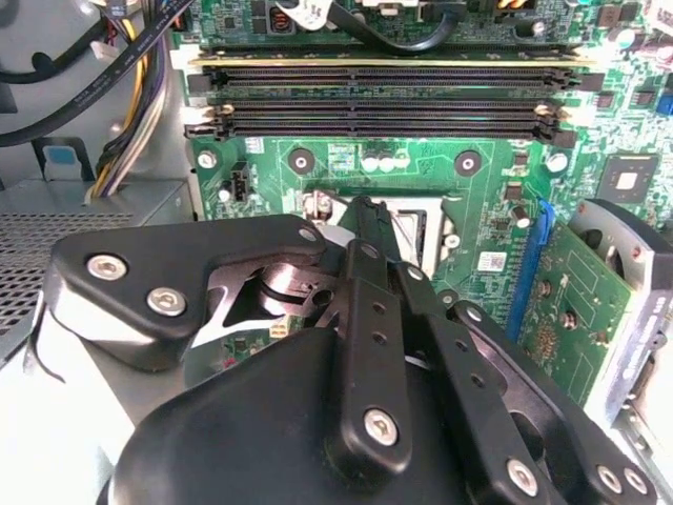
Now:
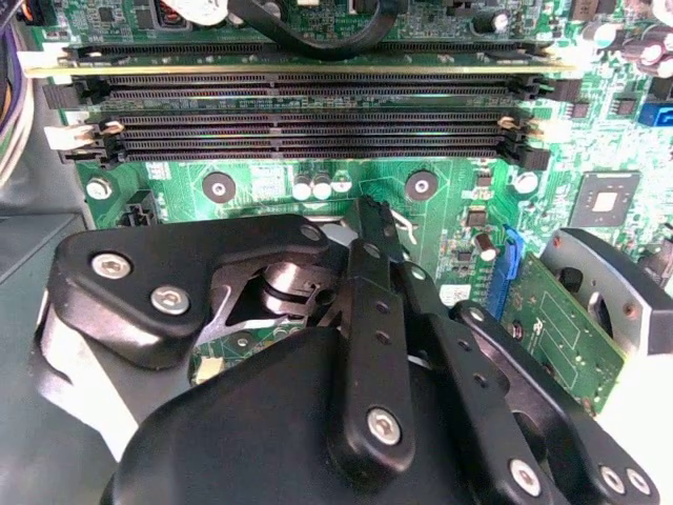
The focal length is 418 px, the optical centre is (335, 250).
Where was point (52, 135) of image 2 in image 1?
[185, 113]
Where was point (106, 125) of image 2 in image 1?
[223, 107]
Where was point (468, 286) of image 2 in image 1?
[504, 254]
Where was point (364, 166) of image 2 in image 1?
[421, 146]
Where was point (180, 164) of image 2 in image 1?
[272, 141]
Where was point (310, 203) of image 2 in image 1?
[374, 176]
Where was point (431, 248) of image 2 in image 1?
[474, 218]
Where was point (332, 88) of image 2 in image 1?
[400, 81]
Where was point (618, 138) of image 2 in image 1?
[639, 125]
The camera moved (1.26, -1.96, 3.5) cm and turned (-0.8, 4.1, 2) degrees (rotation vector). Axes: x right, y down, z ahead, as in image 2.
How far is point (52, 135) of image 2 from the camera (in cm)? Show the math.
In image 1: (185, 113)
Lens distortion: small
Corrected for the turn = (185, 113) rotated by (0.8, -4.1, -2) degrees = (144, 108)
Disparity in x = 144 − 52 = 92 px
Pixels from centre = 144 − 335 = -191 px
Depth = (focal length × move right − pixels from centre × move ahead) / disparity = (418 × 1.26 − (-191) × 3.5) / 92 = (526.68 − (-668.5)) / 92 = 1195.18 / 92 = 13.0 cm
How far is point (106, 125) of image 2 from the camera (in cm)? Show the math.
In image 1: (223, 107)
Lens distortion: small
Corrected for the turn = (223, 107) rotated by (0.8, -4.1, -2) degrees = (184, 102)
Disparity in x = 184 − 106 = 78 px
Pixels from centre = 184 − 335 = -151 px
Depth = (focal length × move right − pixels from centre × move ahead) / disparity = (418 × 1.26 − (-151) × 3.5) / 78 = (526.68 − (-528.5)) / 78 = 1055.18 / 78 = 13.5 cm
